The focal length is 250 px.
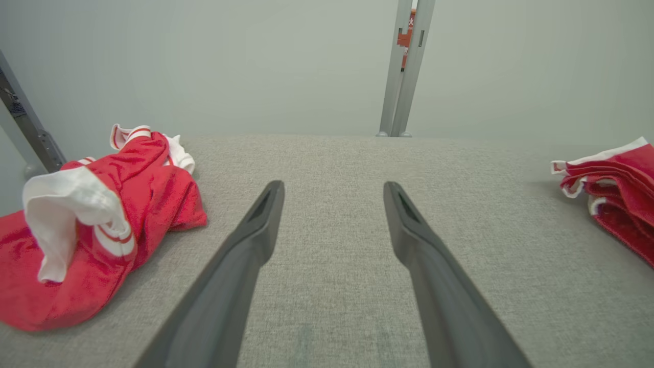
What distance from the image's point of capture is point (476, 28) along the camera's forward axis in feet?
1.850

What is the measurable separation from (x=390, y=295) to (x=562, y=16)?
775mm

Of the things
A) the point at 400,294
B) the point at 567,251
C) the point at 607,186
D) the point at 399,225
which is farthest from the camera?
the point at 607,186

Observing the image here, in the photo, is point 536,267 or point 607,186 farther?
point 607,186

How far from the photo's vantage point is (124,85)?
0.615 m

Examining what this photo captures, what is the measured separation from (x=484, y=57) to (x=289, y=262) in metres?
0.682

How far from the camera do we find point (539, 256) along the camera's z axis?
0.663ft

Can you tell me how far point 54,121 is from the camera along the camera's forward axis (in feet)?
2.161

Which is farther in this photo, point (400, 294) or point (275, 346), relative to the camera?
point (400, 294)

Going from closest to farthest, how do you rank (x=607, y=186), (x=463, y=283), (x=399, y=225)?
(x=463, y=283)
(x=399, y=225)
(x=607, y=186)

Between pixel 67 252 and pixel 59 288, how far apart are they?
0.024 metres

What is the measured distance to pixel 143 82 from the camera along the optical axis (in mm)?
613

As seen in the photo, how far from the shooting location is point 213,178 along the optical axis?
0.932 ft

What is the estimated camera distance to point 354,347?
0.489 feet

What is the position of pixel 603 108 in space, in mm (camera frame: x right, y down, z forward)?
(794, -195, 677)

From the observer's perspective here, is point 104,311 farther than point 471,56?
No

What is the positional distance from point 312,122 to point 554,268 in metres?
0.585

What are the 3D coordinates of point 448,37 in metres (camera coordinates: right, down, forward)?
(0.284, -0.326, 0.576)

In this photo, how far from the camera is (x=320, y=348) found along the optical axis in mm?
149

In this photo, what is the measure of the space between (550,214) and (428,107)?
1.592 ft

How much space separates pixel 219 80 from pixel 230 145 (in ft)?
1.147

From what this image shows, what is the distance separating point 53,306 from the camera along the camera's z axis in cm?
14.1

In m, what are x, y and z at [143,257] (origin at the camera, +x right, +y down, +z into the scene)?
(-0.138, 0.061, 0.183)
